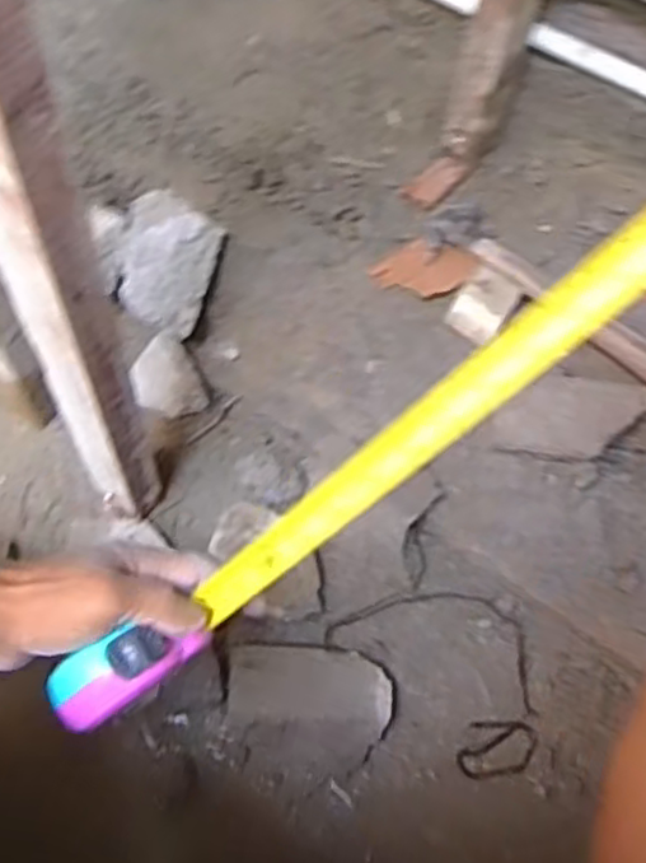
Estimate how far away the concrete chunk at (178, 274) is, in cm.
88.9
